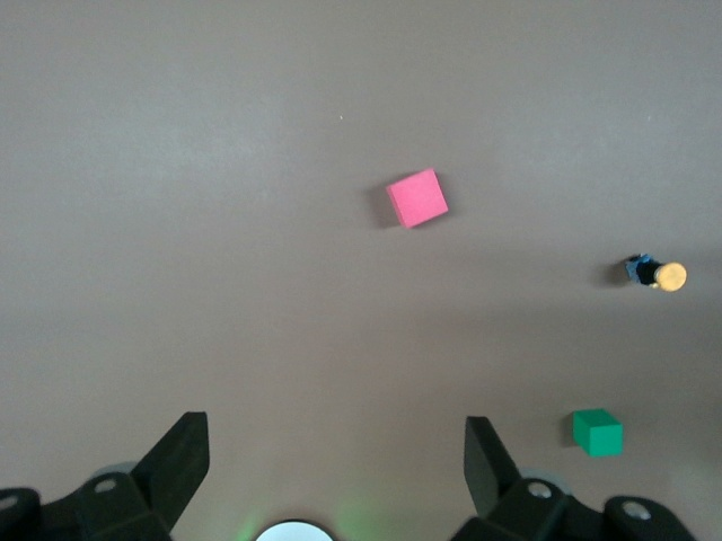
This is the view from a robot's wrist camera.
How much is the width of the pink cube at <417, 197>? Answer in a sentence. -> The pink cube at <417, 197> is approximately 6 cm in width.
